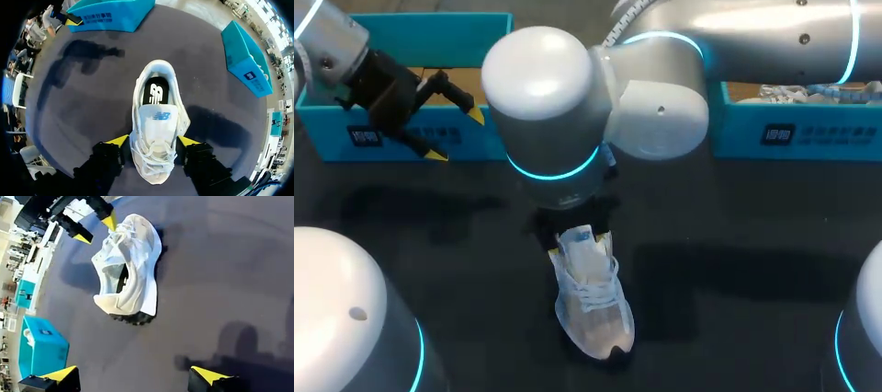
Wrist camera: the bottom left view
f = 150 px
<question>Tell me the width of the sneaker at (129, 272) in the real world.</question>
<answer>133 millimeters.</answer>
<question>i need the depth for the sneaker at (129, 272)</question>
<answer>279 millimeters.</answer>
